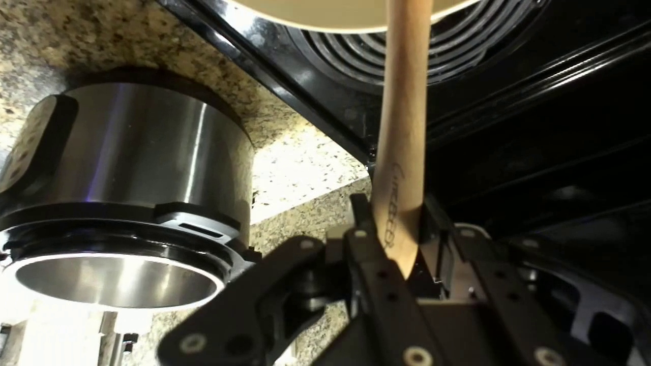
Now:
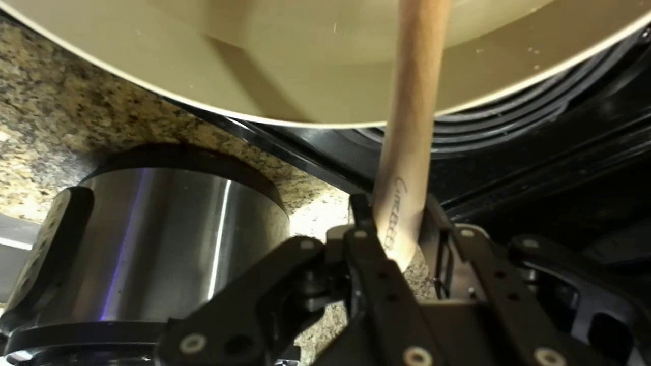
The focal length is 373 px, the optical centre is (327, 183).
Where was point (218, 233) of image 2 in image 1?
[195, 144]
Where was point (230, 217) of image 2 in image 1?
[206, 135]
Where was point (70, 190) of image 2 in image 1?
[56, 97]
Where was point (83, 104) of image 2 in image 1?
[71, 17]
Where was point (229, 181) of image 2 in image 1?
[204, 104]
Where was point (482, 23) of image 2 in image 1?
out of view
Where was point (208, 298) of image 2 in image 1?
[187, 195]
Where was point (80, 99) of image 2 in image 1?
[69, 11]
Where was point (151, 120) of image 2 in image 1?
[135, 41]
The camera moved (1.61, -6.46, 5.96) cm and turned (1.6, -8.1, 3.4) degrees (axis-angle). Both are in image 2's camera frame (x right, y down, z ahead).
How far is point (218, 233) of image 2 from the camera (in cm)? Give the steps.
Same point in image 1: (195, 144)
Lens distortion: small
Corrected for the turn = (195, 144) rotated by (-1.6, 8.1, -3.4) degrees = (250, 162)
Disparity in y = 162 - 233 = -71 px
Pixels from centre = 162 - 183 = -21 px
Depth = (focal length × move down - pixels from centre × move ahead) / disparity = (373 × (-6.46) - (-21) × 5.96) / (-71) = (-2409.58 - (-125.16)) / (-71) = -2284.42 / (-71) = 32.2 cm
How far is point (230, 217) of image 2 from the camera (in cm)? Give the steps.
Same point in image 1: (206, 135)
Lens distortion: small
Corrected for the turn = (206, 135) rotated by (-1.6, 8.1, -3.4) degrees = (260, 152)
Disparity in y = 152 - 217 = -65 px
Pixels from centre = 152 - 183 = -31 px
Depth = (focal length × move down - pixels from centre × move ahead) / disparity = (373 × (-6.46) - (-31) × 5.96) / (-65) = (-2409.58 - (-184.76)) / (-65) = -2224.82 / (-65) = 34.2 cm
